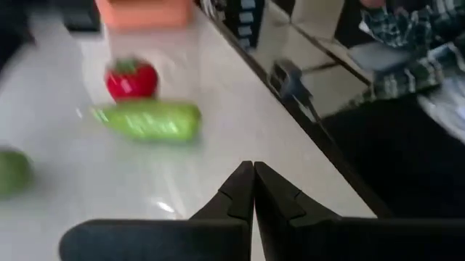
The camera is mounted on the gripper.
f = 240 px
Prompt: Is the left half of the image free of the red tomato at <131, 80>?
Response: no

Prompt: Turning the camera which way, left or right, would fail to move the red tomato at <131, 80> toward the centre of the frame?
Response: right

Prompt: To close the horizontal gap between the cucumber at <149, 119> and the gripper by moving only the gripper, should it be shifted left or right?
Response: left

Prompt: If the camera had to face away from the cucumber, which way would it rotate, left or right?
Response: right

